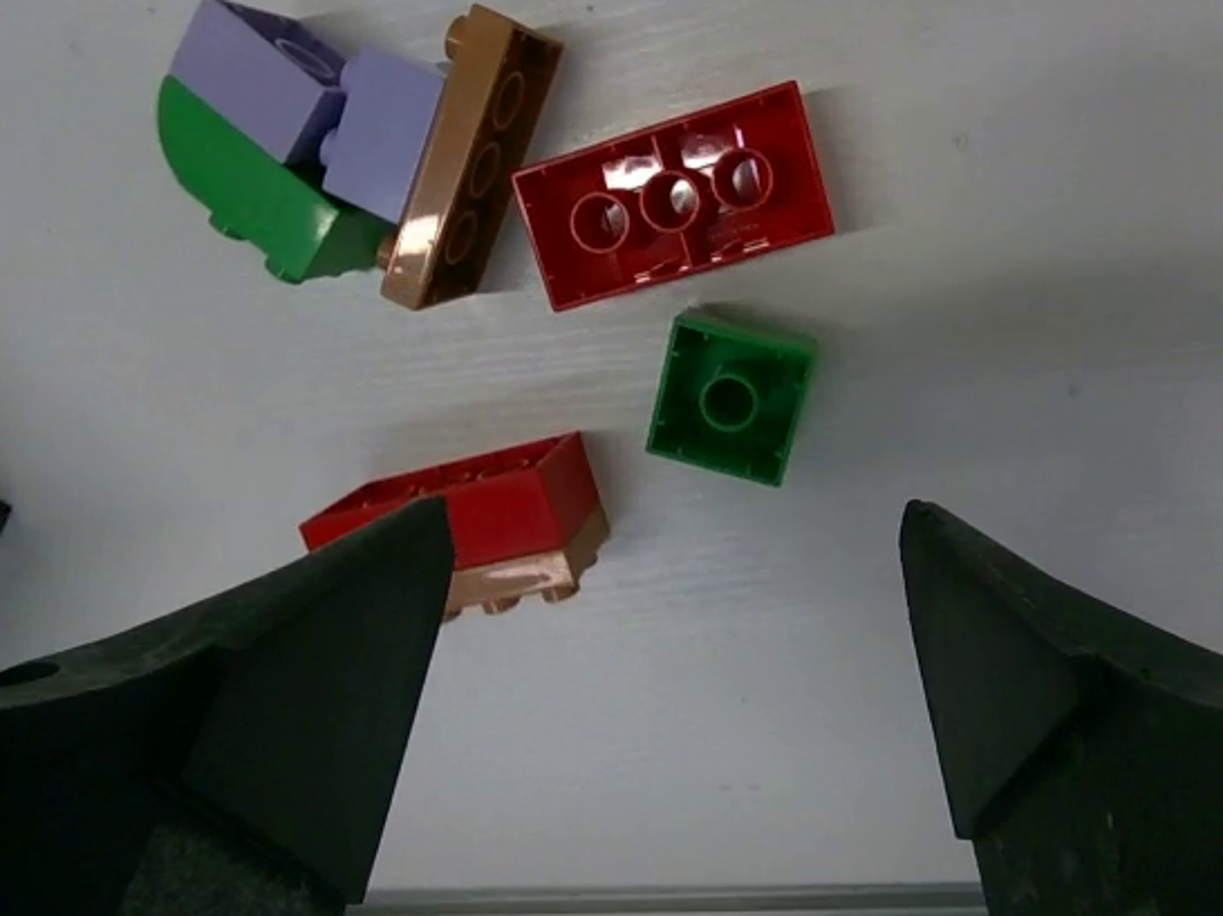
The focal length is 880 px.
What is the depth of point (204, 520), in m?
0.25
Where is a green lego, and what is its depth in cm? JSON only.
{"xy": [735, 384], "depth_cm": 20.3}
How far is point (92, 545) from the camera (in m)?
0.26
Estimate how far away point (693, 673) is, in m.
0.24
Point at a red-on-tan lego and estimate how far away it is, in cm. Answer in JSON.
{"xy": [525, 509], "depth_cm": 20.0}
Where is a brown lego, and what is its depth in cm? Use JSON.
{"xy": [505, 61], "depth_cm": 17.6}
